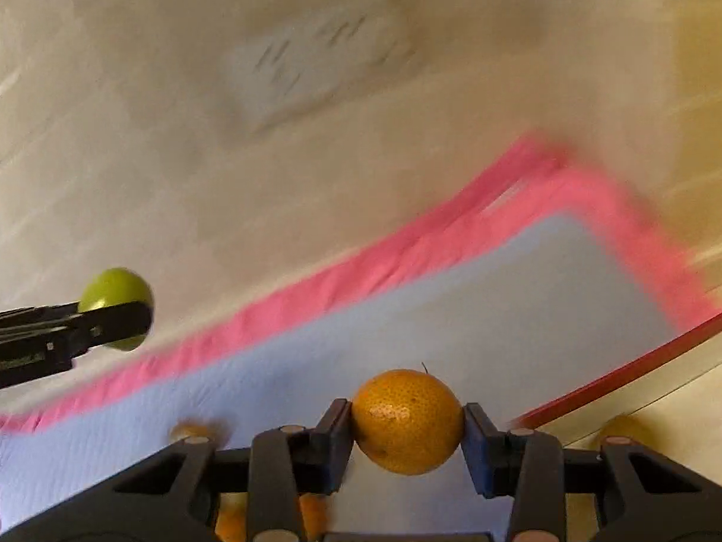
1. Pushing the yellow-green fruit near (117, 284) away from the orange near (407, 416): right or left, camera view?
left
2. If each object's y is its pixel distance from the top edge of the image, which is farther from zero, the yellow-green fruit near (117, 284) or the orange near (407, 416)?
the orange
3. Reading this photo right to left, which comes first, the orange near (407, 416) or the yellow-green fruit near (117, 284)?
the orange
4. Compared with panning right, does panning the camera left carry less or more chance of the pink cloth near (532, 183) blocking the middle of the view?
less
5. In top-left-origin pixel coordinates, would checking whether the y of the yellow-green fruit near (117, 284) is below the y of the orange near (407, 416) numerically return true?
yes
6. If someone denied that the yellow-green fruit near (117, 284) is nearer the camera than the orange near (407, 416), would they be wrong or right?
right
